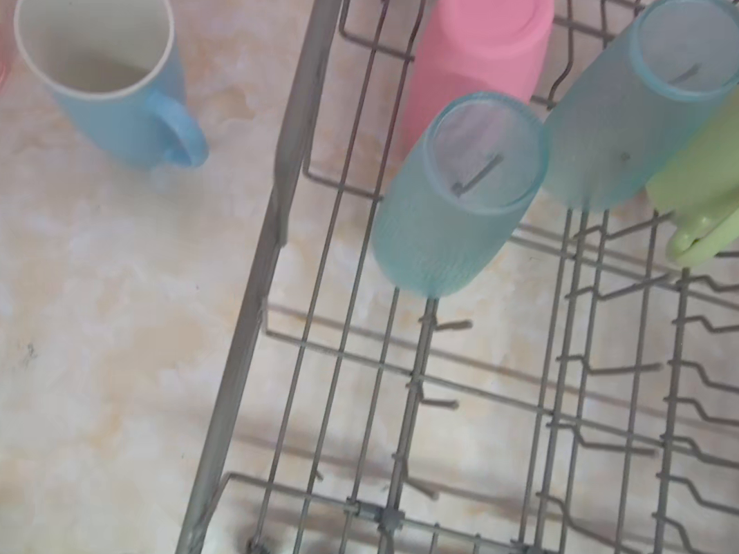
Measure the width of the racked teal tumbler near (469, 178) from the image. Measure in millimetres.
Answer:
Probably around 60 millimetres.
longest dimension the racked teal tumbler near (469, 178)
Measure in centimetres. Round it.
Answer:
Approximately 12 centimetres.
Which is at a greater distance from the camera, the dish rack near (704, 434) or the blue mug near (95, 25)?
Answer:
I'd go with the dish rack.
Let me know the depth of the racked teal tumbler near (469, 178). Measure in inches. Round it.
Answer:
I'd estimate 8 inches.
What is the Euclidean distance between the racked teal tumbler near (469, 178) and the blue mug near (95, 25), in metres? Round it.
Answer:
Roughly 0.25 metres in a straight line.
